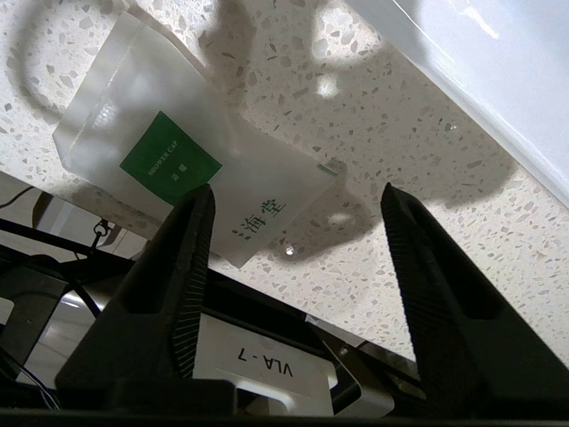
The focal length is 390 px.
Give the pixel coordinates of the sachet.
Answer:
[172, 153]

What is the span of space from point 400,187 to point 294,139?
0.183 ft

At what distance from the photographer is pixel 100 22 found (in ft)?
0.415

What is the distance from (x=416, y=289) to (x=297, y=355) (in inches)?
12.17

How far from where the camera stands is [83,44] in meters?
0.130

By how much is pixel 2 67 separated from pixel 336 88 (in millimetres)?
120

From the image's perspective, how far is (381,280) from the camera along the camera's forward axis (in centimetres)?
21.4

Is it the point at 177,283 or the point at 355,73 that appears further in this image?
the point at 355,73

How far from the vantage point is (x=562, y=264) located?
22.2 cm

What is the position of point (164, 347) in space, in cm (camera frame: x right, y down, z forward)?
(-2.4, 2.7, 7.6)

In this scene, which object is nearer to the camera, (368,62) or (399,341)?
(368,62)

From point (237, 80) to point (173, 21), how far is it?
0.095 feet

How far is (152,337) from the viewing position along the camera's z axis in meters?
0.077

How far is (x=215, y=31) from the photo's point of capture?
0.433ft

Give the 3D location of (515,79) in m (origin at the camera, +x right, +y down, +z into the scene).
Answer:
(0.174, -0.101, 0.300)

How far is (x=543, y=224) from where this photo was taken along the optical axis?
0.661 feet

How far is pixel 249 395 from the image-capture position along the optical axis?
343 mm

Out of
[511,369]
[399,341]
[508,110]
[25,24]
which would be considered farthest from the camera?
[508,110]
